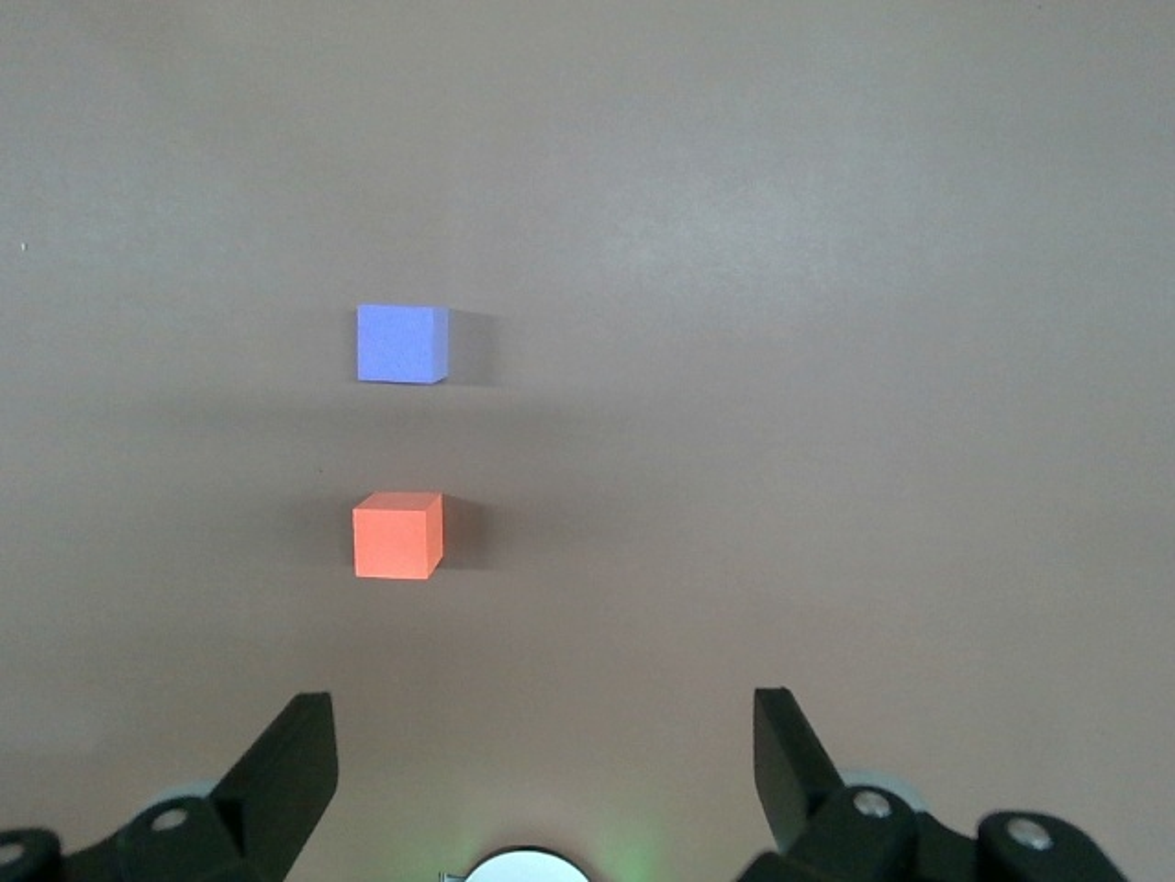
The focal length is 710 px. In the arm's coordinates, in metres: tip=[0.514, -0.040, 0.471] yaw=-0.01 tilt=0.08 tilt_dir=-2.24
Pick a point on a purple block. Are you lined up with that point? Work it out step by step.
Purple block: pixel (402, 346)
Spot straight below the gripper: (600, 416)
Error right in the image ≈ -0.154 m
Error up in the image ≈ 0.065 m
Image right, in the arm's axes = (cos(yaw), sin(yaw)) = (cos(-0.01), sin(-0.01)) = (1.000, -0.010)
Image up, in the arm's axes = (-sin(yaw), cos(yaw)) = (0.010, 1.000)
Move = error right · image right + error up · image up = -0.154 · (1.000, -0.010) + 0.065 · (0.010, 1.000) = (-0.153, 0.067) m
New position = tip + move = (0.514, -0.040) + (-0.153, 0.067) = (0.361, 0.027) m
Distance to move = √((-0.153)² + 0.067²) = 0.167 m
Lined up (within 0.02 m)? 0.167 ≥ 0.02, so no
